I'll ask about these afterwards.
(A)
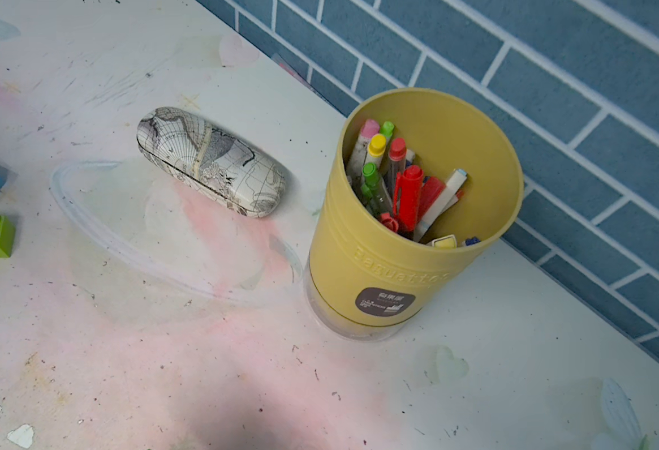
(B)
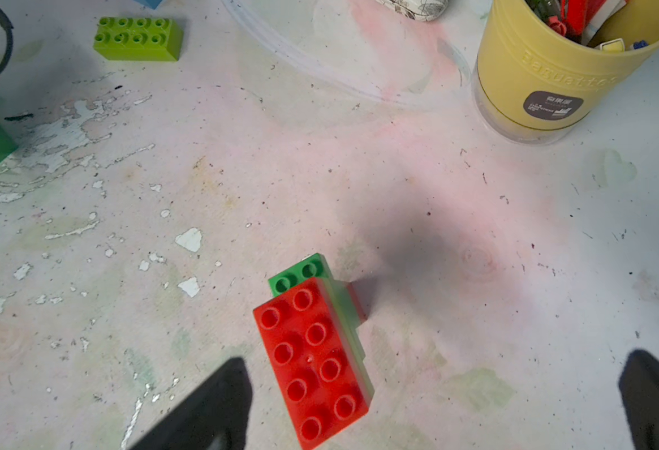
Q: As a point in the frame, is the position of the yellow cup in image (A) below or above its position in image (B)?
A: below
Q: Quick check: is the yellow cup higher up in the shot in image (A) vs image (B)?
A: no
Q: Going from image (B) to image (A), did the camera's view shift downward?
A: no
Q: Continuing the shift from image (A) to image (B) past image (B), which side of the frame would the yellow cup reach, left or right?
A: right
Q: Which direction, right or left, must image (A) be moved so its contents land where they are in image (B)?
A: right
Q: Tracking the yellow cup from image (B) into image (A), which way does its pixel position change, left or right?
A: left
